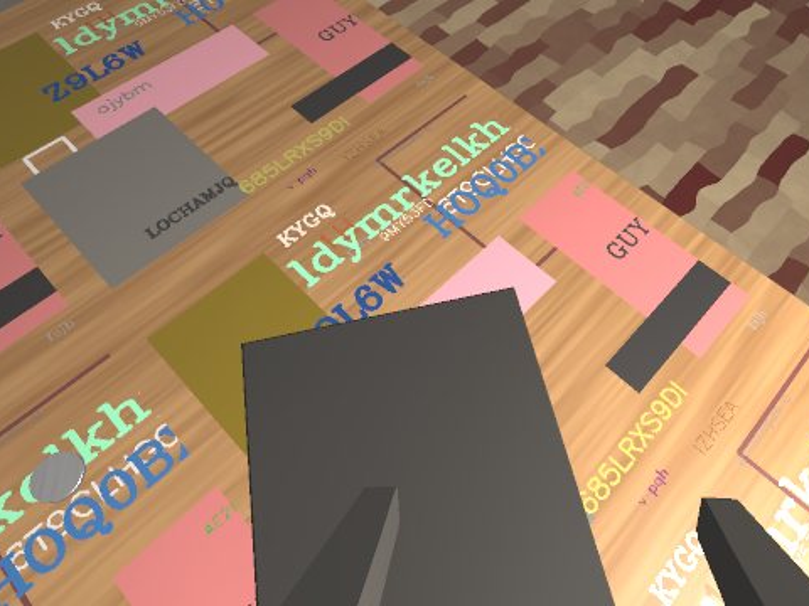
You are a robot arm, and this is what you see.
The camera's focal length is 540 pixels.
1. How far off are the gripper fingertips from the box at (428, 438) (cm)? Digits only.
4.2
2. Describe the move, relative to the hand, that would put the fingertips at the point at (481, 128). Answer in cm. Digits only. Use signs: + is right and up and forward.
-2.5, 7.2, 21.5
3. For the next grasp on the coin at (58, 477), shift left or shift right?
left
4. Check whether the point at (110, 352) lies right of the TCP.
no
